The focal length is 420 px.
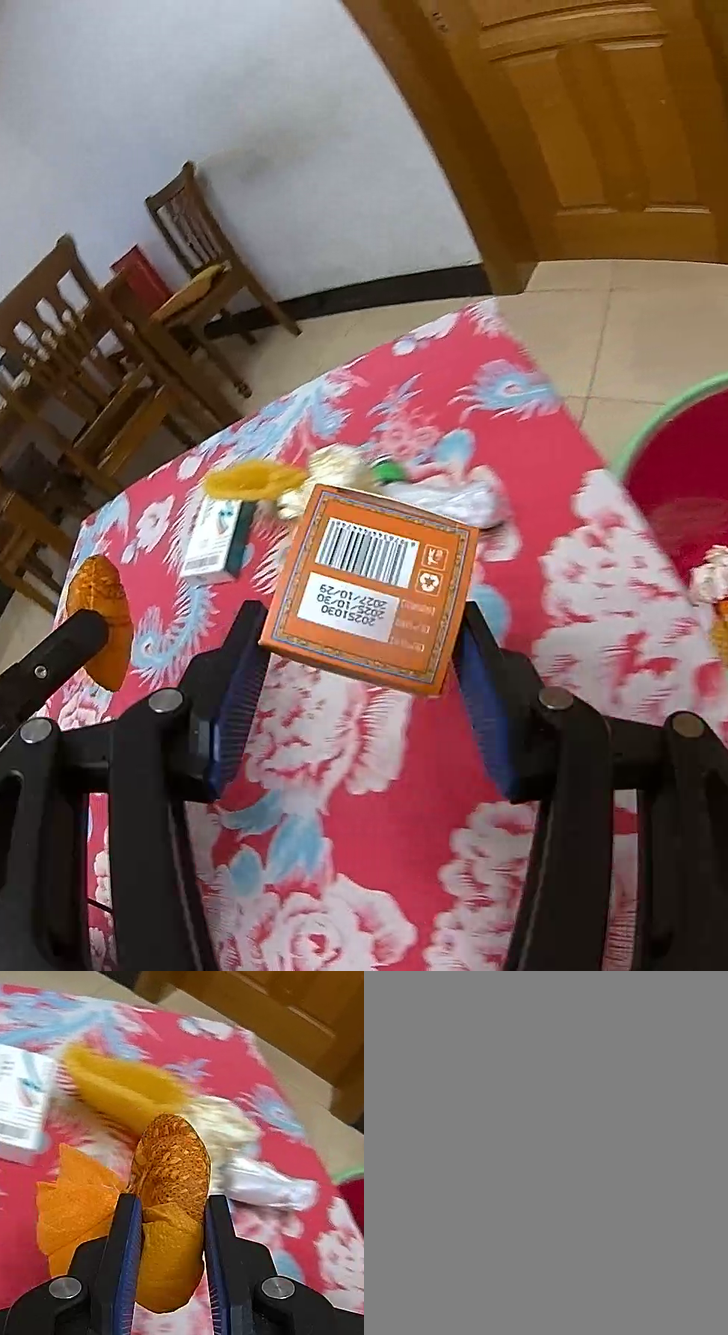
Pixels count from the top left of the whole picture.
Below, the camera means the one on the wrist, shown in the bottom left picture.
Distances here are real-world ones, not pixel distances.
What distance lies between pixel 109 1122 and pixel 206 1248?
0.726 feet

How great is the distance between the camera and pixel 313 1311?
0.072 metres

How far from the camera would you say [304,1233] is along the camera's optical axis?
1.056ft

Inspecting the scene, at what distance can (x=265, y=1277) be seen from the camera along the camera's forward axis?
0.085 m

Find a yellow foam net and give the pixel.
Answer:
[124, 1084]

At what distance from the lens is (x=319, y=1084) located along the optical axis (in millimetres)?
1642

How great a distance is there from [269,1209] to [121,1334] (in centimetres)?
26.2

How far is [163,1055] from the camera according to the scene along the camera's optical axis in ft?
1.306

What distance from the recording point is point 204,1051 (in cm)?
43.1

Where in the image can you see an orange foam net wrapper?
(168, 1177)

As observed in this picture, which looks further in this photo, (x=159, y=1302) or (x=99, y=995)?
(x=99, y=995)

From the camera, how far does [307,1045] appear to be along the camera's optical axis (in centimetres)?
161.4

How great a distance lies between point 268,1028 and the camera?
5.365 feet

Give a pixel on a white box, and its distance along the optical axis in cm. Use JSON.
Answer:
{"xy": [8, 1101], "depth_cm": 26.1}

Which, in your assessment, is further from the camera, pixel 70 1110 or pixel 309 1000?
pixel 309 1000

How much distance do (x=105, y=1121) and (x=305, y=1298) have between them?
10.11 inches

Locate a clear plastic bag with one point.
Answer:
(268, 1187)

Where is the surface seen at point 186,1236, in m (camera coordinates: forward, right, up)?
(0.110, 0.001, -0.022)

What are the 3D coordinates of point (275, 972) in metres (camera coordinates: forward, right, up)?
(1.488, 0.363, 0.685)

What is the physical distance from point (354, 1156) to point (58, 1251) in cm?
144.0

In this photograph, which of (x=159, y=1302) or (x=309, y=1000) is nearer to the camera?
(x=159, y=1302)
